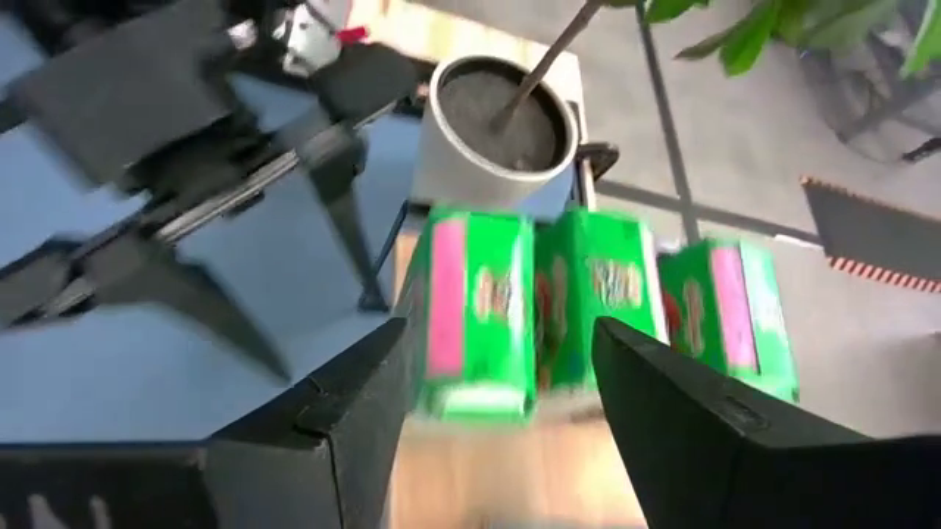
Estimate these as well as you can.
the green box near (716, 276) sideways correction ... 10 centimetres to the right.
fingertips to the pink strip near (449, 234) ... 2 centimetres to the left; 1 centimetre up; 5 centimetres forward.
fingers to the green box near (716, 276) forward along the gripper's pointing direction ... 10 centimetres.
gap fingertips the white pot near (462, 181) ... 28 centimetres.
